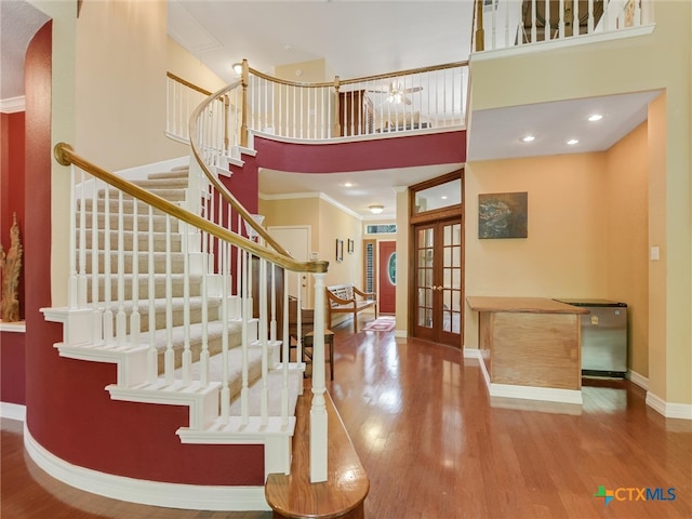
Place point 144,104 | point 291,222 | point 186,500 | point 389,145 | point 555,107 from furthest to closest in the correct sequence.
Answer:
point 291,222
point 389,145
point 144,104
point 555,107
point 186,500

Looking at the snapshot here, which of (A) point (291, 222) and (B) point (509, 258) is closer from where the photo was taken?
(B) point (509, 258)

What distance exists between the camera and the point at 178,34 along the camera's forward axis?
5.77 meters

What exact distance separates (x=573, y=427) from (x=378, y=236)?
24.4ft

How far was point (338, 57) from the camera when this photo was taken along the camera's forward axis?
6.41 metres

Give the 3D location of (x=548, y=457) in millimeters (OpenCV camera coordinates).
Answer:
(1293, 1265, 2135)

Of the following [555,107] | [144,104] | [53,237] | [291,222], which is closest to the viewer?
[53,237]

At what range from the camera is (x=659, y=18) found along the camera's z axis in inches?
107

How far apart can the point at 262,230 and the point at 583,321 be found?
3553 millimetres

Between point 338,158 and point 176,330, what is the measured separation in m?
3.55

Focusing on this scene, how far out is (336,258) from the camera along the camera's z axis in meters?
7.39

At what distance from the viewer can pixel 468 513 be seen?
1648 millimetres

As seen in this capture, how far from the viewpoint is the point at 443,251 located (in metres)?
5.36

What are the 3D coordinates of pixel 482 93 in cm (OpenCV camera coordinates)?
(125, -152, 306)

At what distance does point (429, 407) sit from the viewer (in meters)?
2.91

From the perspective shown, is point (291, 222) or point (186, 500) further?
point (291, 222)

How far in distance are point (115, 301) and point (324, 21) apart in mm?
5340

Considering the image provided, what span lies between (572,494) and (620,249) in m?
3.15

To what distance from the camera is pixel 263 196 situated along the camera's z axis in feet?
21.9

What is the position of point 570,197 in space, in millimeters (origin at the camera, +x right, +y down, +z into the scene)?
(2838, -787, 4234)

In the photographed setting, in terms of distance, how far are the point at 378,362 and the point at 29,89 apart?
4.11 meters

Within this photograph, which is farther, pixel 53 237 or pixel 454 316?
pixel 454 316

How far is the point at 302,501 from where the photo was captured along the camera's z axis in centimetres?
146
